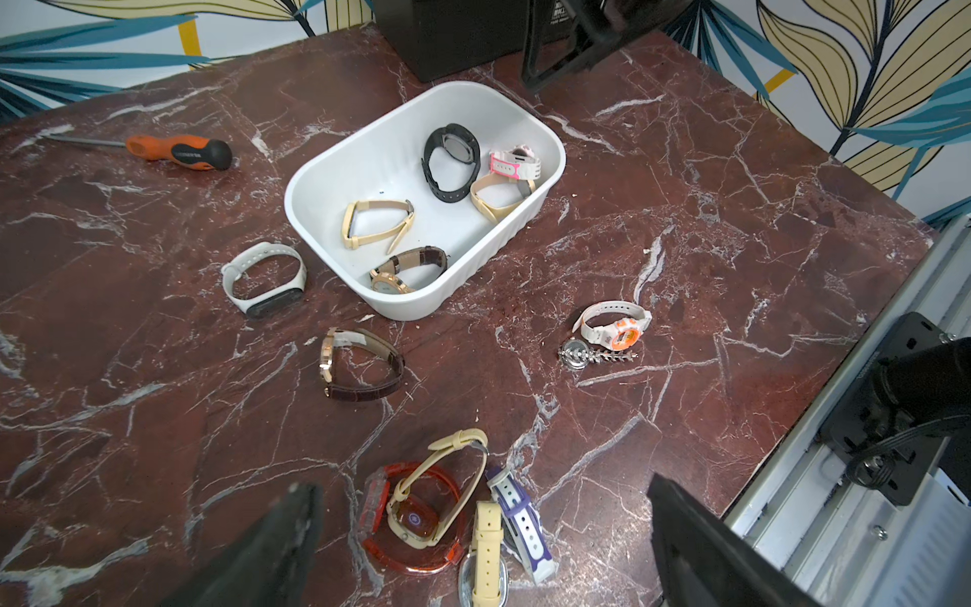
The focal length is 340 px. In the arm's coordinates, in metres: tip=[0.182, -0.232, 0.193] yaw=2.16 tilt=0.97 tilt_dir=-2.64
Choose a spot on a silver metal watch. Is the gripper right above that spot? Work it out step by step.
Silver metal watch: pixel (583, 351)
Spot straight below the gripper: (455, 495)
Error right in the image ≈ 0.111 m
Error up in the image ≈ 0.106 m
Image right, in the arm's axes = (cos(yaw), sin(yaw)) = (cos(2.16), sin(2.16)) = (-0.556, 0.831)
Image up, in the arm's axes = (-sin(yaw), cos(yaw)) = (-0.831, -0.556)
Move = error right * image right + error up * image up = 0.111 * (-0.556, 0.831) + 0.106 * (-0.831, -0.556) = (-0.150, 0.033) m
New position = tip + move = (0.182, -0.232) + (-0.150, 0.033) = (0.032, -0.199) m
Length of the move = sqrt((-0.150)^2 + 0.033^2) = 0.154 m
Lined up (within 0.02 m)? 0.154 >= 0.02, so no
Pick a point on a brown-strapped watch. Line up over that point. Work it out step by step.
Brown-strapped watch: pixel (357, 364)
Spot straight below the gripper: (455, 495)
Error right in the image ≈ -0.087 m
Error up in the image ≈ 0.093 m
Image right, in the arm's axes = (cos(yaw), sin(yaw)) = (cos(2.16), sin(2.16)) = (-0.556, 0.831)
Image up, in the arm's axes = (-sin(yaw), cos(yaw)) = (-0.831, -0.556)
Move = error right * image right + error up * image up = -0.087 * (-0.556, 0.831) + 0.093 * (-0.831, -0.556) = (-0.029, -0.124) m
New position = tip + move = (0.182, -0.232) + (-0.029, -0.124) = (0.153, -0.356) m
Length of the move = sqrt((-0.029)^2 + (-0.124)^2) = 0.127 m
Lined up to begin with (within 0.02 m)? 0.127 >= 0.02, so no
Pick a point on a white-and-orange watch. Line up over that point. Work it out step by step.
White-and-orange watch: pixel (615, 326)
Spot straight below the gripper: (455, 495)
Error right in the image ≈ 0.135 m
Error up in the image ≈ 0.123 m
Image right, in the arm's axes = (cos(yaw), sin(yaw)) = (cos(2.16), sin(2.16)) = (-0.556, 0.831)
Image up, in the arm's axes = (-sin(yaw), cos(yaw)) = (-0.831, -0.556)
Move = error right * image right + error up * image up = 0.135 * (-0.556, 0.831) + 0.123 * (-0.831, -0.556) = (-0.177, 0.044) m
New position = tip + move = (0.182, -0.232) + (-0.177, 0.044) = (0.005, -0.188) m
Length of the move = sqrt((-0.177)^2 + 0.044^2) = 0.182 m
Lined up to begin with (within 0.02 m)? 0.182 >= 0.02, so no
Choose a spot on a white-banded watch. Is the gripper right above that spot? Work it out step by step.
White-banded watch: pixel (266, 279)
Spot straight below the gripper: (455, 495)
Error right in the image ≈ -0.183 m
Error up in the image ≈ 0.168 m
Image right, in the arm's axes = (cos(yaw), sin(yaw)) = (cos(2.16), sin(2.16)) = (-0.556, 0.831)
Image up, in the arm's axes = (-sin(yaw), cos(yaw)) = (-0.831, -0.556)
Move = error right * image right + error up * image up = -0.183 * (-0.556, 0.831) + 0.168 * (-0.831, -0.556) = (-0.038, -0.245) m
New position = tip + move = (0.182, -0.232) + (-0.038, -0.245) = (0.144, -0.477) m
Length of the move = sqrt((-0.038)^2 + (-0.245)^2) = 0.248 m
Lined up (within 0.02 m)? 0.248 >= 0.02, so no
